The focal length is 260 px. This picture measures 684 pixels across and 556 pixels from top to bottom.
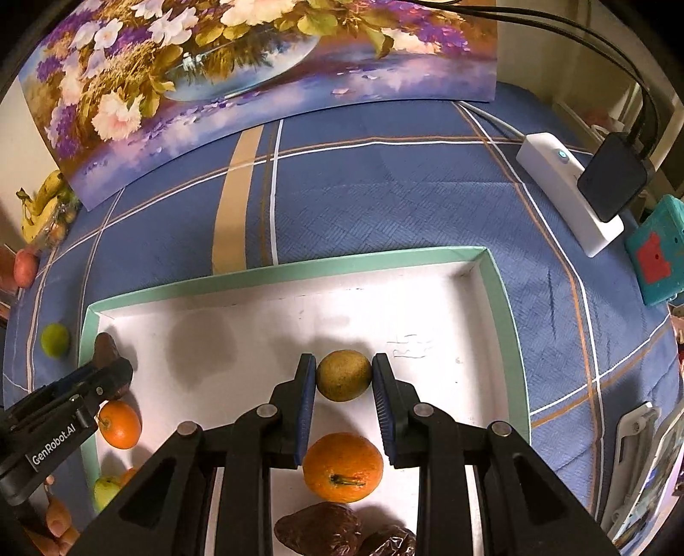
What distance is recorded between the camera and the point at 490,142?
0.19 metres

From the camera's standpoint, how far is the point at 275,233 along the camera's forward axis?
0.531ft

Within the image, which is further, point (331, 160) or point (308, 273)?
point (331, 160)

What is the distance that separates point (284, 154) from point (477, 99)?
0.759 ft

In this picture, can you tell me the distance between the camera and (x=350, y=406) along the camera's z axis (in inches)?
4.95

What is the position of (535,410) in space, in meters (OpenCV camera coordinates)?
(0.113, 0.068, 0.110)

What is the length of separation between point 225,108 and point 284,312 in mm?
229

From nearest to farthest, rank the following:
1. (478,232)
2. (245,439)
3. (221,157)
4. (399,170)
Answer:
(245,439), (478,232), (399,170), (221,157)

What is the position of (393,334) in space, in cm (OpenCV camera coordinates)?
(2.8, 2.2, 13.7)

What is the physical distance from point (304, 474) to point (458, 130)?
0.28 meters

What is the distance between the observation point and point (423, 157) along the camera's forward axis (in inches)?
7.15

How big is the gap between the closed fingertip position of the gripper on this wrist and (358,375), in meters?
0.02

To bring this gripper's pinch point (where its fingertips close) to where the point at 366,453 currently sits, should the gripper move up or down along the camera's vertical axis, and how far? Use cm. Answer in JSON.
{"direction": "down", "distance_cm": 3.1}

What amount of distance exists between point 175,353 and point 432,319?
16.2 cm

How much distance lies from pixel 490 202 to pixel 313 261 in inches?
5.38

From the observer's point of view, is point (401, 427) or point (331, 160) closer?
point (401, 427)

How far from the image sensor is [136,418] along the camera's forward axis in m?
0.12

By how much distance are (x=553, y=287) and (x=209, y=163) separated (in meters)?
0.31

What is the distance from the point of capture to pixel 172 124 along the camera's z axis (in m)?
0.20

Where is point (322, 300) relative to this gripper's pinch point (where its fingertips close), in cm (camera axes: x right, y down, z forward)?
(-1.1, -3.2, 1.8)

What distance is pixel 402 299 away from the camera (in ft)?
0.47

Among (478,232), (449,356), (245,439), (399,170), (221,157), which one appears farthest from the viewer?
(221,157)

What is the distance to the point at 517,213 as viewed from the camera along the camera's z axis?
155 mm

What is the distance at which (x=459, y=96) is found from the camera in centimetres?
20.9

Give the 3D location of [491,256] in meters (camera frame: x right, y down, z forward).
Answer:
(0.075, -0.018, 0.114)

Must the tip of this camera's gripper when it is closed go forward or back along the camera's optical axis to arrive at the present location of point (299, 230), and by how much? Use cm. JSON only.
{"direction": "forward", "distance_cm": 3.2}
